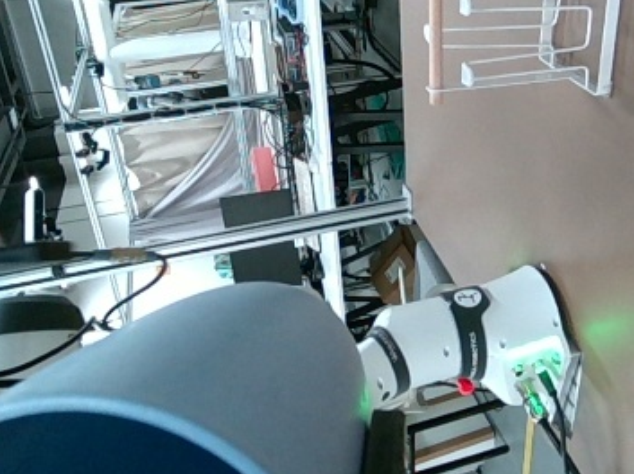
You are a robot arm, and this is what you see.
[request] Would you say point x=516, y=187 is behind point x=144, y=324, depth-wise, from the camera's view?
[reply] yes
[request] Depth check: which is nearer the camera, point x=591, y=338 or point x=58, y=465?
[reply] point x=58, y=465
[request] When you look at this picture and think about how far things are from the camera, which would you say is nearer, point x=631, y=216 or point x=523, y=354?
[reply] point x=631, y=216
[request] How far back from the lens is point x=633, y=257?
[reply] 73.1 cm
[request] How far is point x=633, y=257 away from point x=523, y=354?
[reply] 23.4 cm
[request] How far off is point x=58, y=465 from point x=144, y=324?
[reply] 4.2 cm
